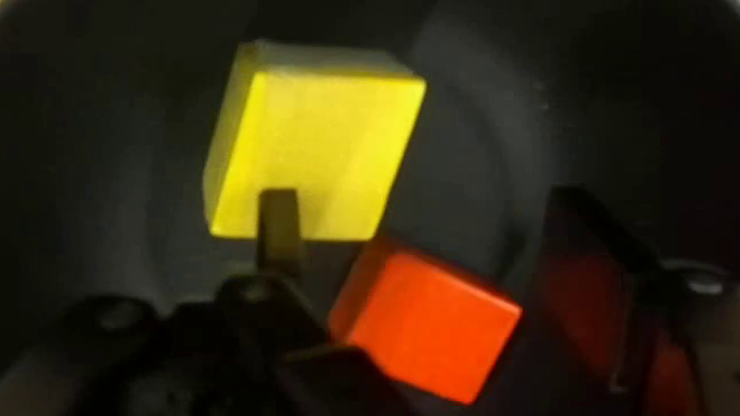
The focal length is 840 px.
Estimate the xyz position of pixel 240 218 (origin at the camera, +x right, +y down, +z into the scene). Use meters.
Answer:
(-0.026, 0.002, 0.163)

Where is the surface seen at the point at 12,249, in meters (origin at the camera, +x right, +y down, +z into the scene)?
(-0.074, 0.009, 0.167)

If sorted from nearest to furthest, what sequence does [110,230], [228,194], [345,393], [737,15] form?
[345,393]
[737,15]
[228,194]
[110,230]

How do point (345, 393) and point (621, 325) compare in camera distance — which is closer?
point (345, 393)

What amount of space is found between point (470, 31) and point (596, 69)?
2.8 centimetres

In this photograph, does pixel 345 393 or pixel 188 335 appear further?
pixel 188 335

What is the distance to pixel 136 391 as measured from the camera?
109 millimetres

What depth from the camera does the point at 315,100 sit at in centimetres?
15.6

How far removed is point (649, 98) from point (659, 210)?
0.027 m

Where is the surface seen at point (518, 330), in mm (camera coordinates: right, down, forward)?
(38, 32, 222)

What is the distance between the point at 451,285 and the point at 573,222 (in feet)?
0.129

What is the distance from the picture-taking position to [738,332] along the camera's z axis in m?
0.116

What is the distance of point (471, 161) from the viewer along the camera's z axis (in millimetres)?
207

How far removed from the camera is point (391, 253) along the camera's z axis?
20.0 cm

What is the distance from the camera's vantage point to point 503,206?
0.212 meters

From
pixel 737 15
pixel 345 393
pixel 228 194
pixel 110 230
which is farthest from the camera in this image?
pixel 110 230

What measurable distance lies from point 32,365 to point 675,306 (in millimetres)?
92

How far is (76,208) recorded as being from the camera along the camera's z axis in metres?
0.184

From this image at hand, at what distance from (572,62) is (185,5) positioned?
8.3 cm

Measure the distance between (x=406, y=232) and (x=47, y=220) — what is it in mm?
87

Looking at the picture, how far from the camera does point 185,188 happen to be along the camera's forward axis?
0.200 m

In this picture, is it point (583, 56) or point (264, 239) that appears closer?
point (264, 239)

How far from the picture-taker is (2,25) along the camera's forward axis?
0.123m
